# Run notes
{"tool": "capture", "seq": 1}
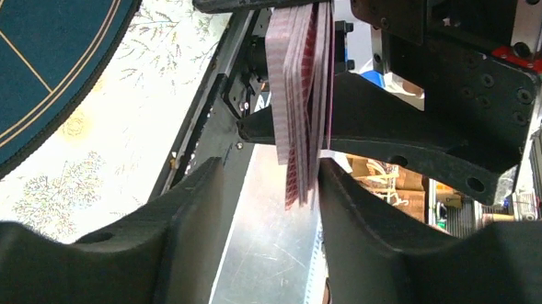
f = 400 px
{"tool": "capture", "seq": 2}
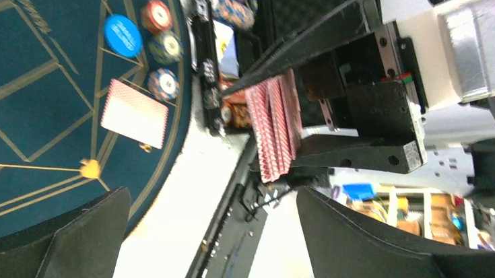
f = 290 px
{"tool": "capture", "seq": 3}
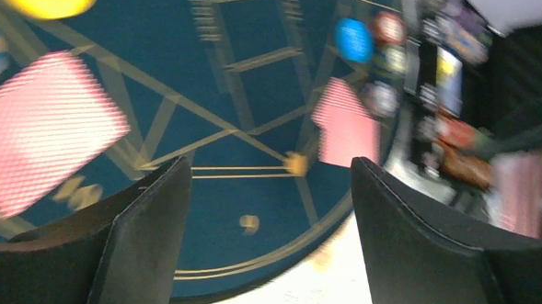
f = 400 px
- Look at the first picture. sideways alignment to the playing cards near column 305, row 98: 1.1 centimeters to the right
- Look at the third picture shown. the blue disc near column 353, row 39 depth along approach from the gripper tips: 28.3 centimeters
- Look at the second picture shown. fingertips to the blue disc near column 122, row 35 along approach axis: 26.0 centimeters
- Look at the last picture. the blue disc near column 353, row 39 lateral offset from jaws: 9.1 centimeters to the right
